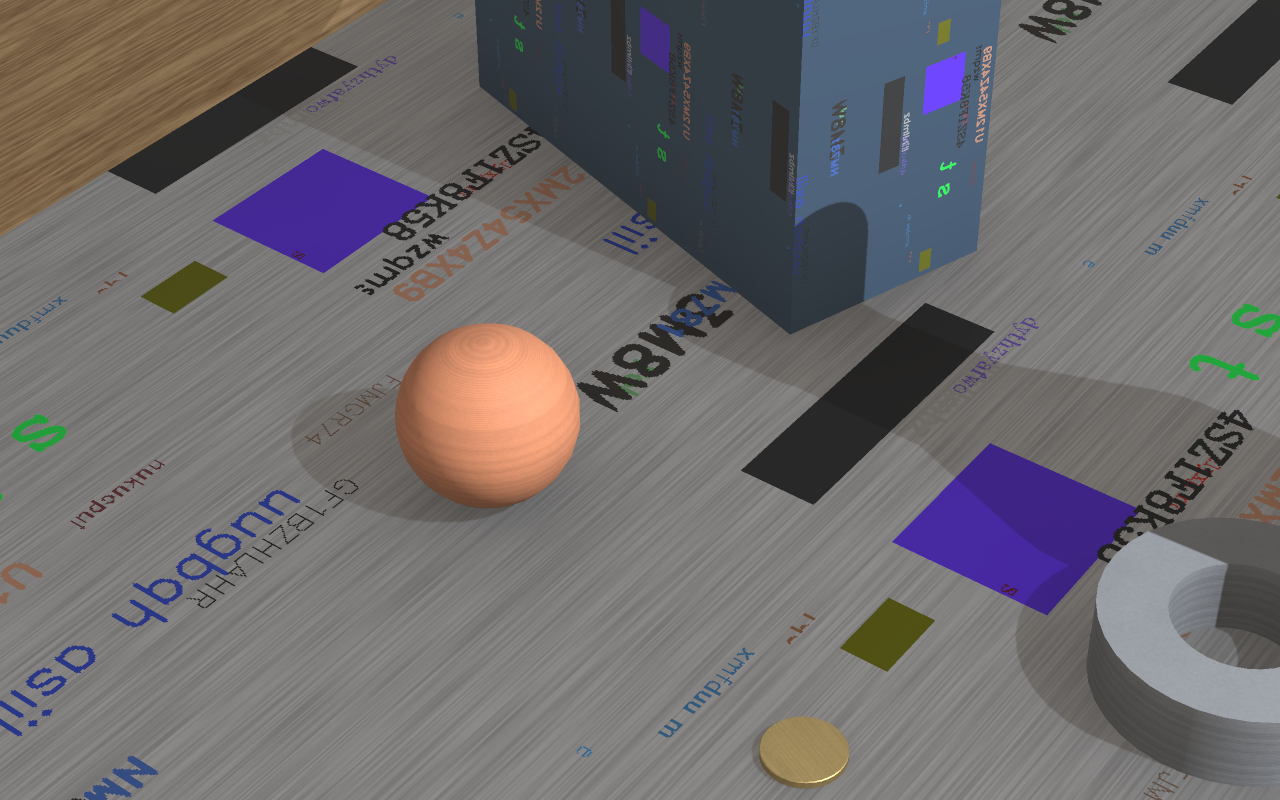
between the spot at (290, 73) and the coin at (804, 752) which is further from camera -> spot at (290, 73)
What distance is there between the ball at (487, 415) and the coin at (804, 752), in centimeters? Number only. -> 10
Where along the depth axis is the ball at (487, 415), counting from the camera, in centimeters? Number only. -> 55
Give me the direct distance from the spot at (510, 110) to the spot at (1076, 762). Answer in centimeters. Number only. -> 28
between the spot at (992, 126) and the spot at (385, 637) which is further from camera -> spot at (992, 126)
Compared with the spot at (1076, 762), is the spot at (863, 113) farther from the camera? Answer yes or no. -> yes
